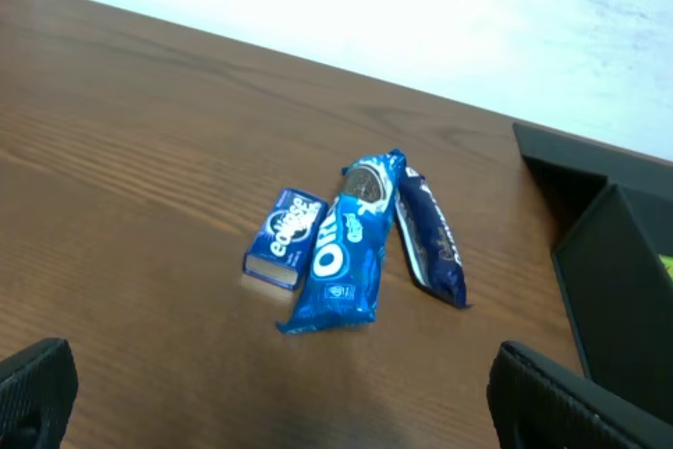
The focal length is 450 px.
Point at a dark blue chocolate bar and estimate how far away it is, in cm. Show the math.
Position in the image: (429, 244)
Edge pixels: (405, 245), (451, 233)
Size in pixels = √((451 − 405)² + (245 − 233)²) = 48 px
Real size ≈ 3.4 cm
Distance from the camera = focal length × real size ÷ size in pixels = 450 × 3.4 ÷ 48 = 31.9 cm
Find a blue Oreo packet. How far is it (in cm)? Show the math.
Position in the image: (339, 294)
Edge pixels: (319, 231), (383, 259)
Size in pixels = √((383 − 319)² + (259 − 231)²) = 70 px
Real size ≈ 4.5 cm
Distance from the camera = focal length × real size ÷ size in pixels = 450 × 4.5 ÷ 70 = 28.9 cm
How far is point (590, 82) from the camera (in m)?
0.57
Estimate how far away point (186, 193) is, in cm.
36.0
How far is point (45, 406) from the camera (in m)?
0.08
